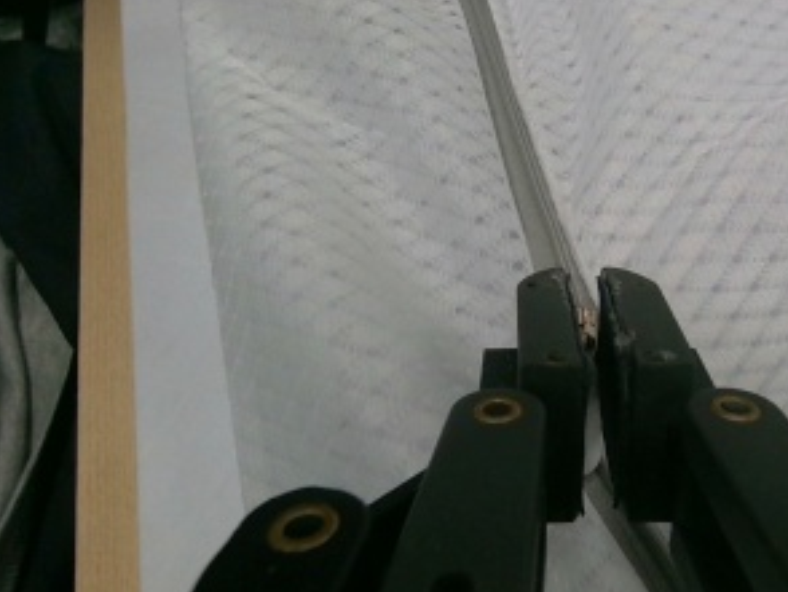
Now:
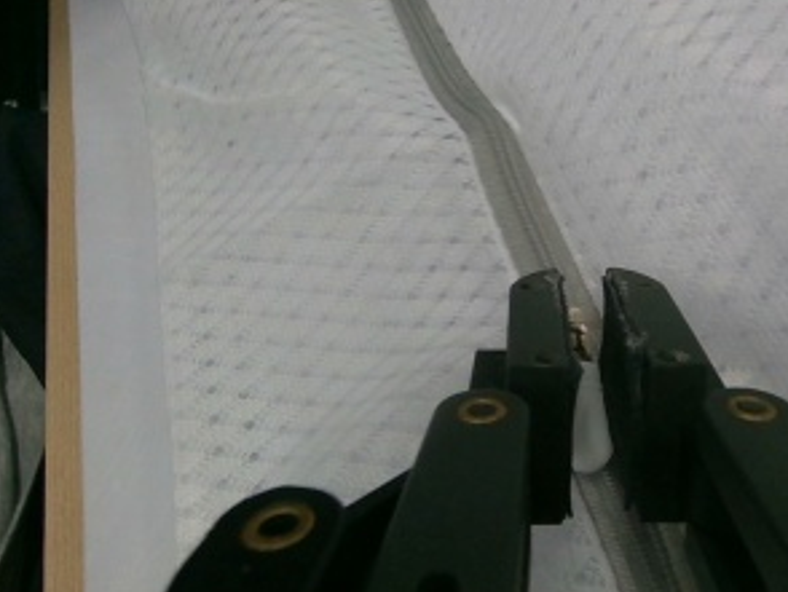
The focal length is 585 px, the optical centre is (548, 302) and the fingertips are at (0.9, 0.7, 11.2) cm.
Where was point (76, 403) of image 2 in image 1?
[123, 352]
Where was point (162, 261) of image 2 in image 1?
[213, 224]
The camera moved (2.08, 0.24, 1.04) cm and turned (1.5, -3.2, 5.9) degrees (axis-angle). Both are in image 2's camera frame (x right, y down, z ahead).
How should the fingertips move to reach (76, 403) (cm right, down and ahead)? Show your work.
Same point in image 1: (123, 352)
Lens distortion: small
With the camera's turn undone = (123, 352) rotated by (-1.5, 3.2, -5.9) degrees = (177, 406)
Shift in x = 177 − 76 = 101 px
Pixels from centre = 177 − 548 = -371 px
Depth = (focal length × move right − pixels from centre × move ahead) ÷ shift = (585 × 2.08 − (-371) × 1.04) ÷ 101 = (1216.8 − (-385.84)) ÷ 101 = 1602.64 ÷ 101 = 15.9 cm
Right of the camera ≈ -13.0 cm
Down from the camera ≈ 2.8 cm
Offset = (right, down, depth) − fingertips = (-13.0, 2.8, 15.9) − (0.9, 0.7, 11.2) = (-13.9, 2.1, 4.7) cm
Would the fingertips close on that exact spot? no
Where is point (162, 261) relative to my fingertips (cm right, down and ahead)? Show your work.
Same point in image 1: (213, 224)
Lens distortion: small
With the camera's turn undone = (213, 224) rotated by (-1.5, 3.2, -5.9) degrees = (251, 274)
Shift in x = 251 − 162 = 89 px
Pixels from centre = 251 − 548 = -297 px
Depth = (focal length × move right − pixels from centre × move ahead) ÷ shift = (585 × 2.08 − (-297) × 1.04) ÷ 89 = (1216.8 − (-308.88)) ÷ 89 = 1525.68 ÷ 89 = 17.1 cm
Right of the camera ≈ -11.4 cm
Down from the camera ≈ -1.2 cm
Offset = (right, down, depth) − fingertips = (-11.4, -1.2, 17.1) − (0.9, 0.7, 11.2) = (-12.3, -1.9, 5.9) cm
Would the fingertips close on that exact spot? no
